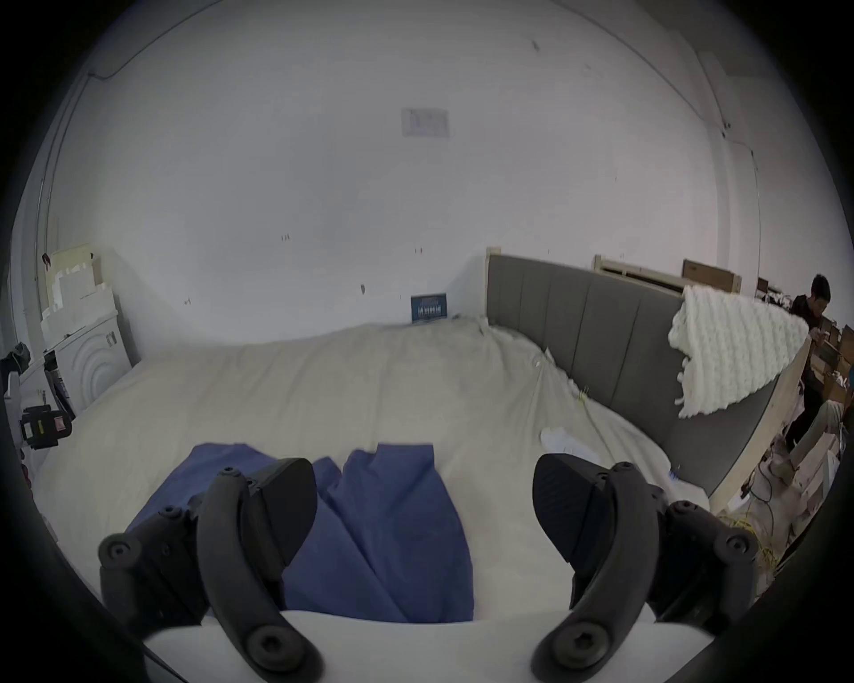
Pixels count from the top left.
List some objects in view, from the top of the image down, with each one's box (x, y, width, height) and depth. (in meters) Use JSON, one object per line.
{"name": "gray upholstered headboard", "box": [487, 255, 289, 240], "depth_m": 0.480}
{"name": "dark blue box", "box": [411, 293, 36, 29], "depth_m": 1.231}

